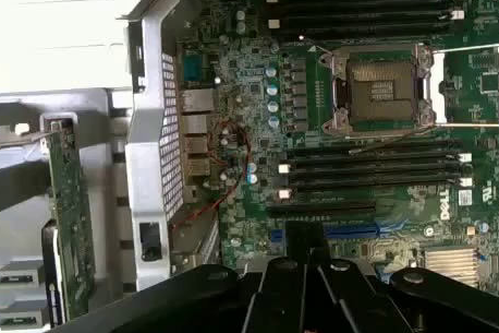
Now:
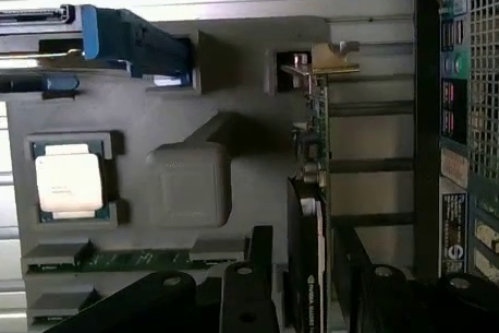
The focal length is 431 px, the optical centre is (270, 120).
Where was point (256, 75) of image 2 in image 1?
hidden
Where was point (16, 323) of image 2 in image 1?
out of view
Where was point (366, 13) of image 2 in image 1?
hidden
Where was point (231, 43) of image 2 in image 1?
[34, 109]
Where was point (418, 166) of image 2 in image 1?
hidden
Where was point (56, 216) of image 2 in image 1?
out of view
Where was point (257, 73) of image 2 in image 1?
hidden
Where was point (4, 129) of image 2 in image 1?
out of view
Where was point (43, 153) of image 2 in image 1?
out of view
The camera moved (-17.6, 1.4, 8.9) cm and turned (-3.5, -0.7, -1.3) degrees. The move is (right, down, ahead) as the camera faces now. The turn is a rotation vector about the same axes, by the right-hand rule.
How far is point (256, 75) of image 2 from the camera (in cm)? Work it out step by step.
Match in image 1: hidden, so can't triangulate
Depth by eye ≈ 28.7 cm
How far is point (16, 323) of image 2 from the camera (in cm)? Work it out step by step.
Match in image 1: out of view, so can't triangulate
Depth by eye ≈ 31.3 cm
